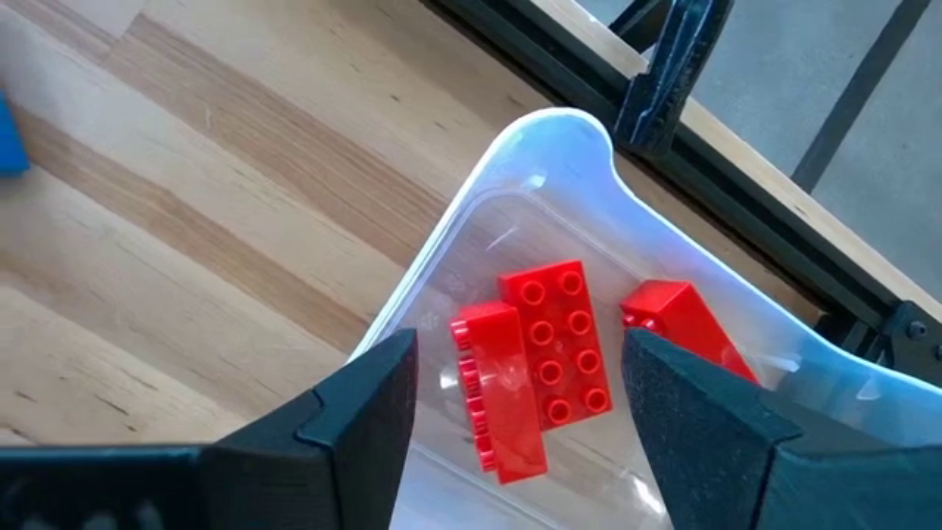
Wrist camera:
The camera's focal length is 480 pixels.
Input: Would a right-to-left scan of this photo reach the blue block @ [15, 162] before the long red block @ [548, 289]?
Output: no
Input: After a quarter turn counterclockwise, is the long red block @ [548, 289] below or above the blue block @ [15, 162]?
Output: above
